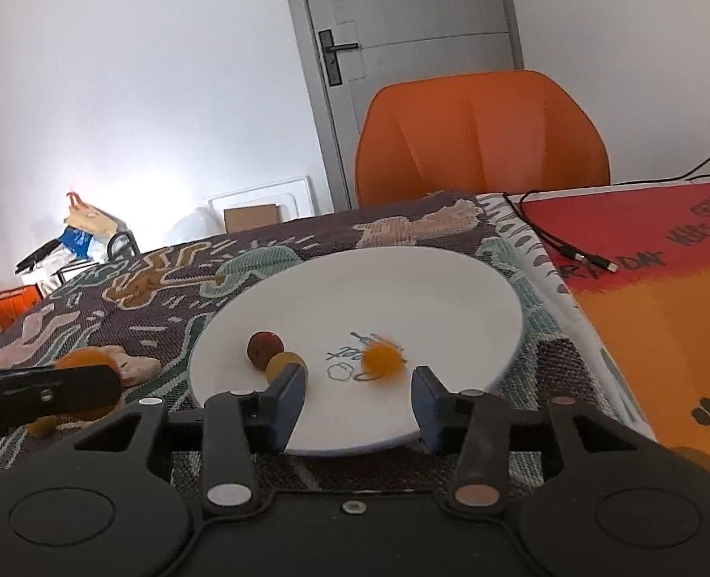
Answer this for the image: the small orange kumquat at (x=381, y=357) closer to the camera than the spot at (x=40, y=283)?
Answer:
yes
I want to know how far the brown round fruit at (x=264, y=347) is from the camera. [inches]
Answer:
Depth: 10.6in.
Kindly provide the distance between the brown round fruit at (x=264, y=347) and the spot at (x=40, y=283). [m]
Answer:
That's roughly 2.182m.
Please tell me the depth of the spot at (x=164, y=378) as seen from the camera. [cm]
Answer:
About 29.7cm from the camera.
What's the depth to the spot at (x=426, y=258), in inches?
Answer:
Depth: 12.3in.
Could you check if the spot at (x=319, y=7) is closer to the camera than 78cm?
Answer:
no
